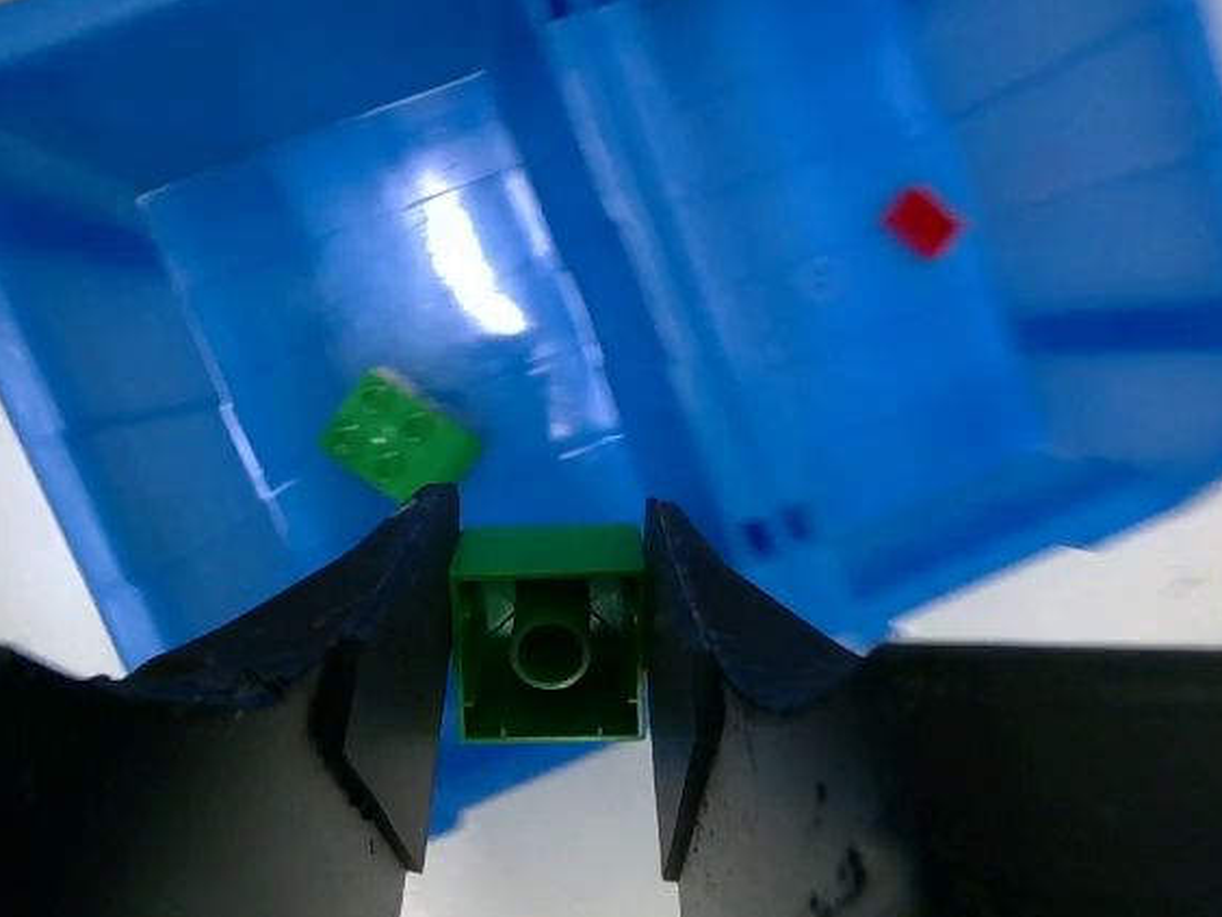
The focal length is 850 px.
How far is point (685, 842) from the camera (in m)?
0.079
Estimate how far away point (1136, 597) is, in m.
0.340
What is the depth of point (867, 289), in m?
0.314
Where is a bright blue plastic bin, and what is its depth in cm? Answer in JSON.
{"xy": [22, 176], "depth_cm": 20.6}
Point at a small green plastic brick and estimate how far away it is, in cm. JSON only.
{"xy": [547, 651], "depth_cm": 13.2}
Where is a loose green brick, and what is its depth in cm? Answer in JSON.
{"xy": [395, 436], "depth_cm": 27.9}
